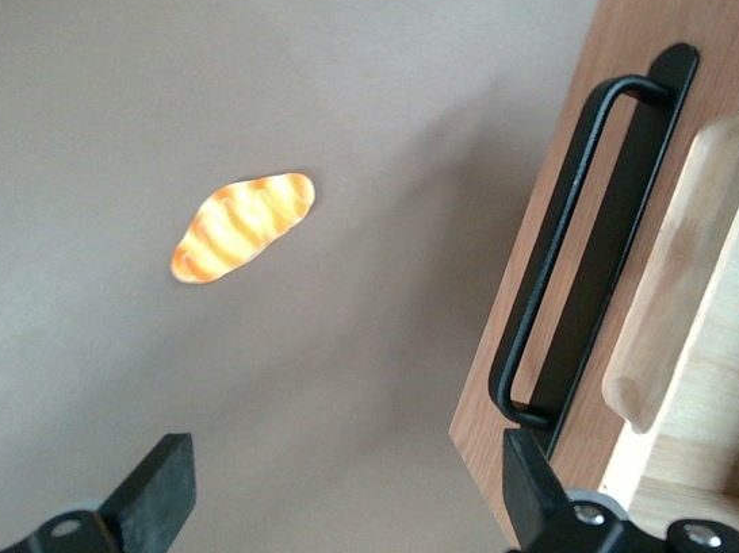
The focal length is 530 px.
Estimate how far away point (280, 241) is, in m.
0.481
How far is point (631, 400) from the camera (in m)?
0.217
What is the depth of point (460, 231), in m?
0.508
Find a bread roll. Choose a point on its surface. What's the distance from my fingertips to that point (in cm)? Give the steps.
Where the fingertips would meet: pixel (345, 415), depth ≈ 16.3 cm
Bread roll: pixel (242, 226), depth ≈ 45.0 cm
Ahead = object depth − fingertip depth = 45.0 − 16.3 = 28.7 cm
Right of the fingertips ≈ -10.9 cm
Down from the fingertips ≈ -7.0 cm
Straight-line distance = √(ahead² + right² + down²) = √(28.7² + (-10.9)² + (-7.0)²) = 31.5 cm
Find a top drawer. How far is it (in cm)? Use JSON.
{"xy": [705, 267], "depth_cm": 20.5}
